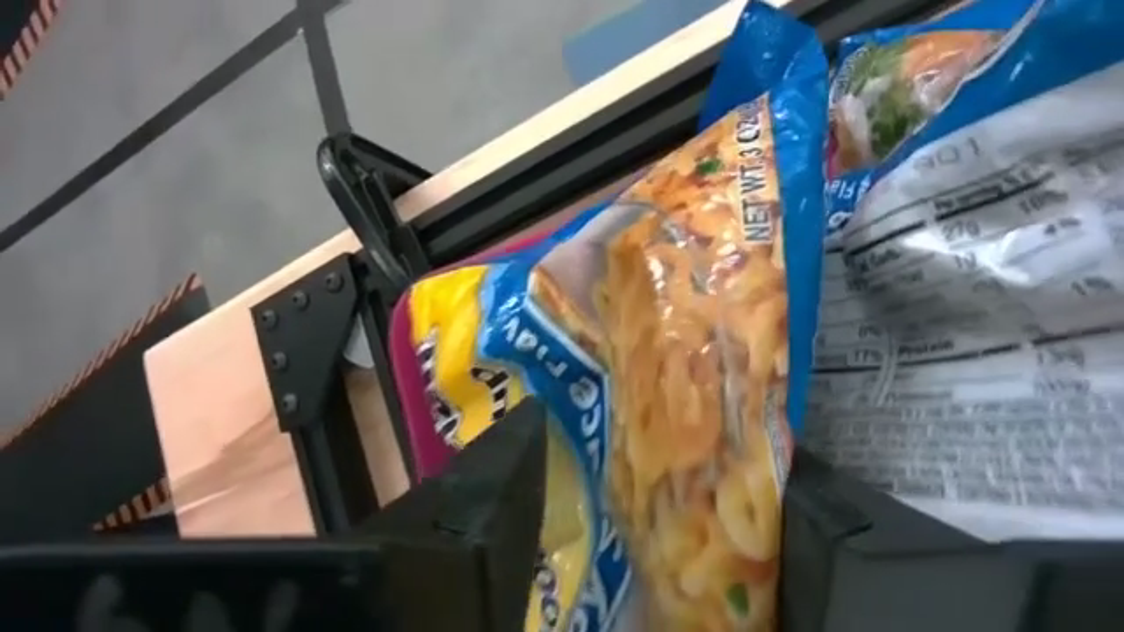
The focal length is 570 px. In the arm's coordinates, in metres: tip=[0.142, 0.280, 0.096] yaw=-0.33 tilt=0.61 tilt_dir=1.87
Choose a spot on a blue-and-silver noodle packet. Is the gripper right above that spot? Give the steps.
Blue-and-silver noodle packet: pixel (684, 351)
Where the gripper would land: (619, 420)
Gap right in the image ~ 0.019 m
Gap up in the image ~ 0.010 m
Image right, in the arm's axes = (cos(yaw), sin(yaw)) = (cos(-0.33), sin(-0.33)) = (0.946, -0.324)
Image up, in the arm's axes = (-sin(yaw), cos(yaw)) = (0.324, 0.946)
Move = gap right * image right + gap up * image up = 0.019 * (0.946, -0.324) + 0.010 * (0.324, 0.946) = (0.021, 0.003) m
Target = tip + move = (0.142, 0.280) + (0.021, 0.003) = (0.163, 0.283) m
Length of the move = sqrt(0.021**2 + 0.003**2) = 0.021 m
Lined up (within 0.02 m)? 0.021 >= 0.02, so no
